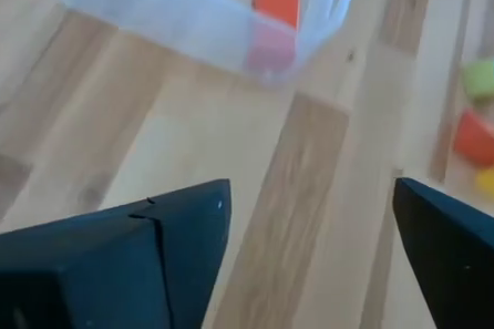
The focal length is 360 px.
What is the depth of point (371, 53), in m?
0.299
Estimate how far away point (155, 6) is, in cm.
20.8
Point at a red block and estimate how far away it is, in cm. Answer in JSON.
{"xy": [485, 147], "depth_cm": 27.1}
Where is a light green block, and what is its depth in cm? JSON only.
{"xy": [483, 73], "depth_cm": 30.8}
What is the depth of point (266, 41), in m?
0.204
